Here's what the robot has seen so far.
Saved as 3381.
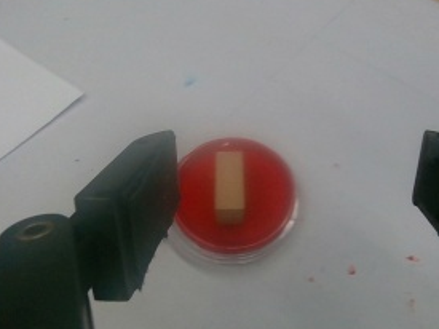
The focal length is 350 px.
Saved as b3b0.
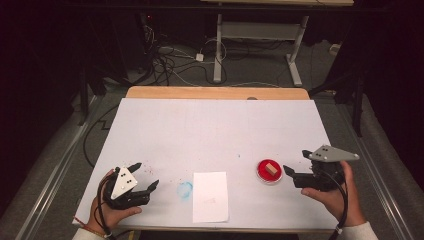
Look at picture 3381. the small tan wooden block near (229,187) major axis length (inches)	1.5
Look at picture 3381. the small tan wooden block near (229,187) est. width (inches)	0.6
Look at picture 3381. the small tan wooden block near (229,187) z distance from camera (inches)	7.1
